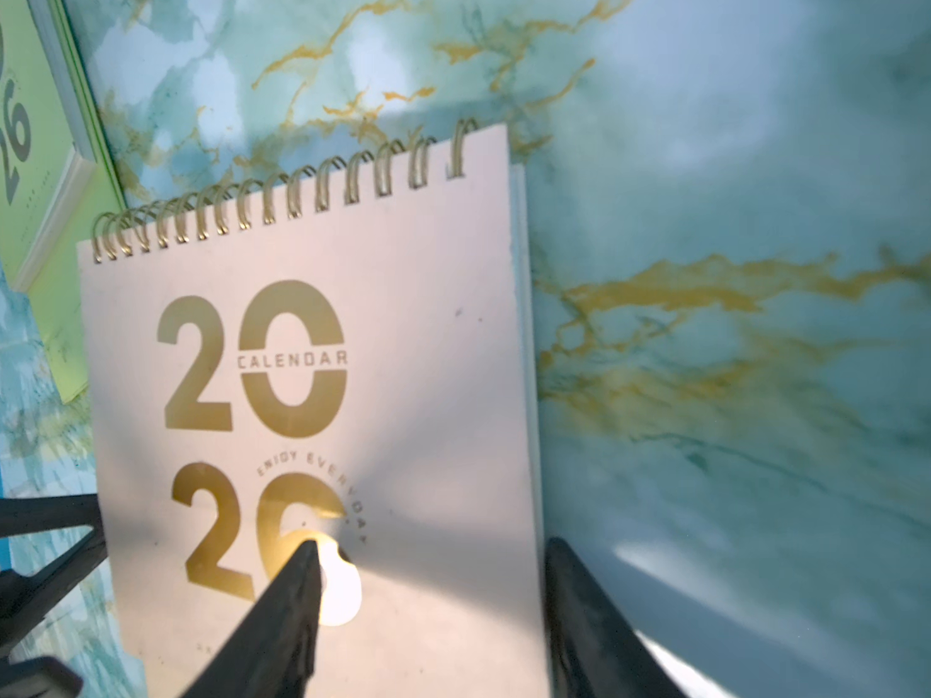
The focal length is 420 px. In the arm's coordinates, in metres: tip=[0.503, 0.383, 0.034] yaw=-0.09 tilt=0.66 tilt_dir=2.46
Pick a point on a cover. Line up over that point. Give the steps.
Cover: pixel (302, 358)
Where the gripper would land: (422, 564)
Error right in the image ≈ -0.033 m
Error up in the image ≈ 0.041 m
Image right, in the arm's axes = (cos(yaw), sin(yaw)) = (cos(-0.09), sin(-0.09)) = (0.996, -0.090)
Image up, in the arm's axes = (-sin(yaw), cos(yaw)) = (0.090, 0.996)
Move = error right × image right + error up × image up = -0.033 × (0.996, -0.090) + 0.041 × (0.090, 0.996) = (-0.029, 0.044) m
Goal = tip + move = (0.503, 0.383) + (-0.029, 0.044) = (0.474, 0.427) m
Distance to move = √((-0.029)² + 0.044²) = 0.053 m
Lined up before moving (within 0.02 m)? 0.053 ≥ 0.02, so no
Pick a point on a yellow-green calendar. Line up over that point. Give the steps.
Yellow-green calendar: pixel (14, 124)
Where the gripper would land: (422, 564)
Error right in the image ≈ -0.267 m
Error up in the image ≈ 0.135 m
Image right, in the arm's axes = (cos(yaw), sin(yaw)) = (cos(-0.09), sin(-0.09)) = (0.996, -0.090)
Image up, in the arm's axes = (-sin(yaw), cos(yaw)) = (0.090, 0.996)
Move = error right × image right + error up × image up = -0.267 × (0.996, -0.090) + 0.135 × (0.090, 0.996) = (-0.254, 0.158) m
Goal = tip + move = (0.503, 0.383) + (-0.254, 0.158) = (0.249, 0.541) m
Distance to move = √((-0.254)² + 0.158²) = 0.299 m
Lined up before moving (within 0.02 m)? 0.299 ≥ 0.02, so no
